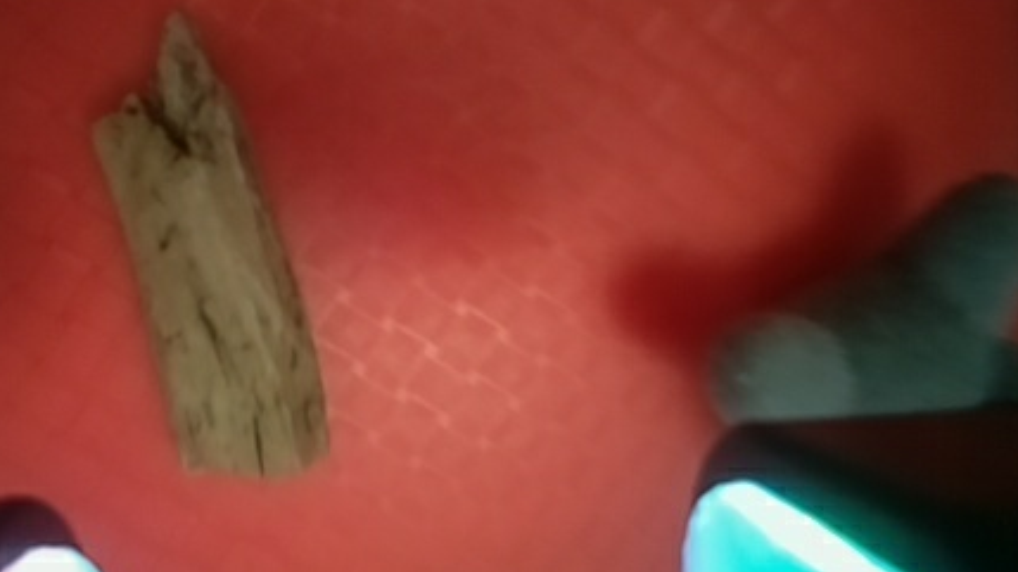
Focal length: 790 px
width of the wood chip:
20 millimeters
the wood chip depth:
102 millimeters
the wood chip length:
59 millimeters
